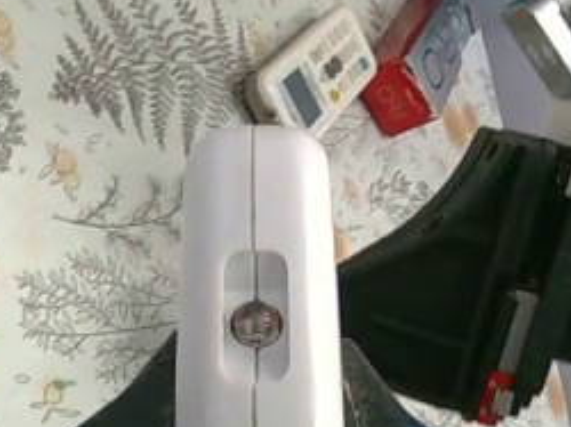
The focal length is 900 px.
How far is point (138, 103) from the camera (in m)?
0.406
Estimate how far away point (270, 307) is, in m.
0.096
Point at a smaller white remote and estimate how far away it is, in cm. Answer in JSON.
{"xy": [325, 67], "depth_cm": 50.9}
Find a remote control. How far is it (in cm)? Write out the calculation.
Location: (259, 352)
Edge pixels: (177, 369), (341, 369)
Span in pixels = 341 - 177 = 164 px
Actual span ≈ 1.7 cm
Depth = focal length · actual span / span in pixels = 900 · 1.7 / 164 = 9.3 cm
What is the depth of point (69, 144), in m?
0.365
